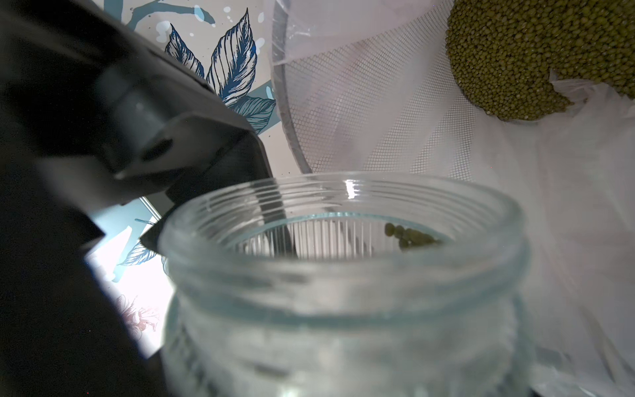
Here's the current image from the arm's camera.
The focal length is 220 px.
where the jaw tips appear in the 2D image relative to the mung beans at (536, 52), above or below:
below
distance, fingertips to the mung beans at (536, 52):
307 millimeters
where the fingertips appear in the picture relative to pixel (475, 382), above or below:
above
